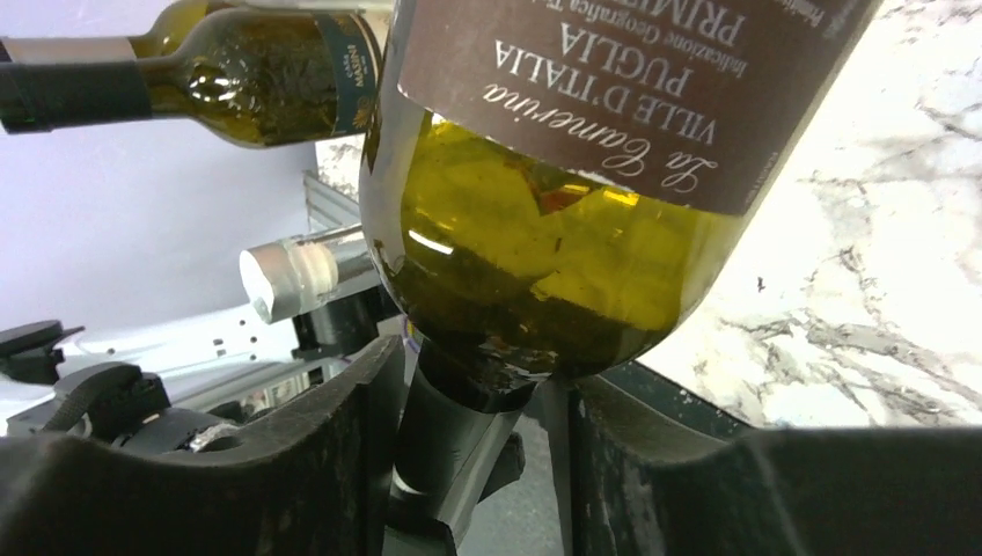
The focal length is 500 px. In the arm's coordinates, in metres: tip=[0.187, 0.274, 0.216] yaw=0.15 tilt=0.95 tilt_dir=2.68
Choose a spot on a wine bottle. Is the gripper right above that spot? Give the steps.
Wine bottle: at (587, 127)
Where the gripper would land: (768, 219)
Gap right in the picture ≈ 0.056 m (measured parallel to the ground, though from here the point appears left of the landing spot)
Gap up in the picture ≈ 0.067 m
Picture right, in the arm's axes = (cos(yaw), sin(yaw)) = (cos(0.15), sin(0.15)) = (0.989, 0.149)
Picture up, in the arm's axes = (-sin(yaw), cos(yaw)) = (-0.149, 0.989)
Move = gap right * picture right + gap up * picture up = 0.056 * (0.989, 0.149) + 0.067 * (-0.149, 0.989) = (0.045, 0.075) m
Goal = tip + move = (0.187, 0.274) + (0.045, 0.075) = (0.232, 0.349) m
Length of the move = sqrt(0.045^2 + 0.075^2) = 0.087 m
Lined up (within 0.02 m)? 0.087 >= 0.02, so no
